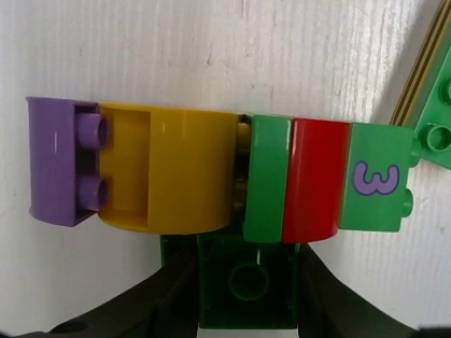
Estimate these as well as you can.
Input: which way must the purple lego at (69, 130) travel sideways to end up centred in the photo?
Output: right
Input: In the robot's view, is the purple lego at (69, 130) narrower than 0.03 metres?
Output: Yes
